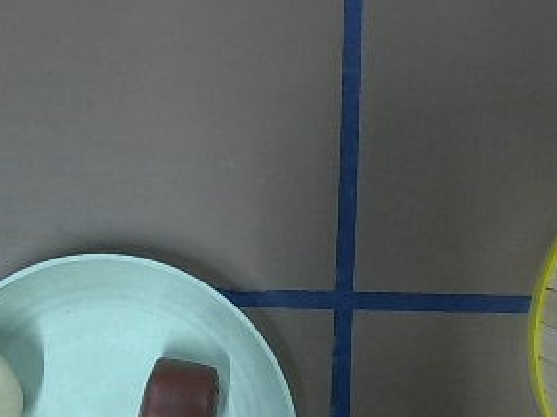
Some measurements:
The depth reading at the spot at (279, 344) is 47.6 cm.
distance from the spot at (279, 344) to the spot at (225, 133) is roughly 11.6 cm
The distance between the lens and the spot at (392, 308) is 47.8 cm.
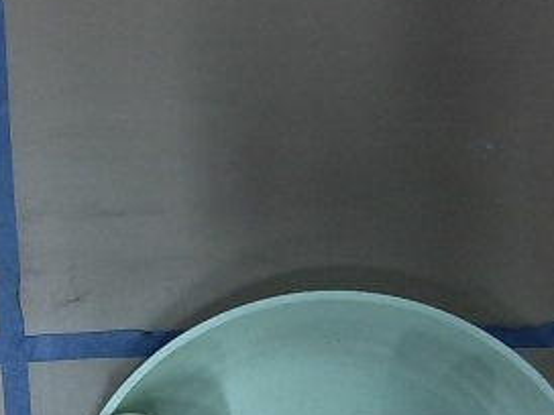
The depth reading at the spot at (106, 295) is 34.7 cm.
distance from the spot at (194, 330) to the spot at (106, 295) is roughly 4.3 cm
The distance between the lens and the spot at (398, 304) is 32.7 cm.
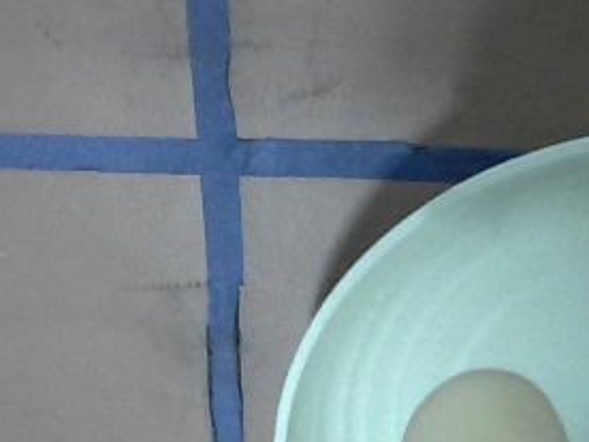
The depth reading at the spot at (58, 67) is 24.9 cm.
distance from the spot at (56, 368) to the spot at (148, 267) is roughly 4.5 cm
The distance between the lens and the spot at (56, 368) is 29.0 cm.
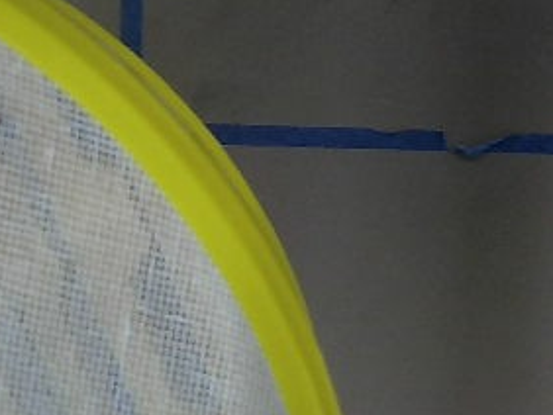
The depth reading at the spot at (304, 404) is 14.0 cm.
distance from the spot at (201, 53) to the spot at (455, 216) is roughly 14.7 cm
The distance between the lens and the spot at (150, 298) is 24.5 cm.
